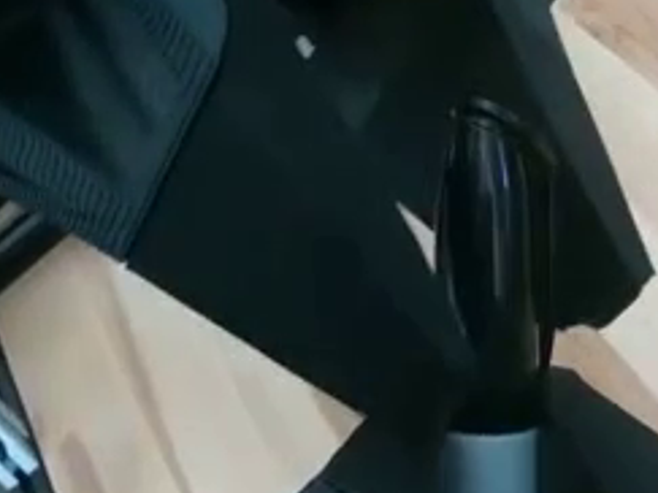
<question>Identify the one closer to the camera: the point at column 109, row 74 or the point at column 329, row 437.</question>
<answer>the point at column 109, row 74</answer>
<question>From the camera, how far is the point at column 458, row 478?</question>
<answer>9.3 cm</answer>
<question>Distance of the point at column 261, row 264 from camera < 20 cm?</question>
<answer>yes</answer>
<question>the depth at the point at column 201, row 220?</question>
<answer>8.6 cm</answer>
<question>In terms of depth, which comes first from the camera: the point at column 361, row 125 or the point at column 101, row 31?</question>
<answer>the point at column 101, row 31</answer>
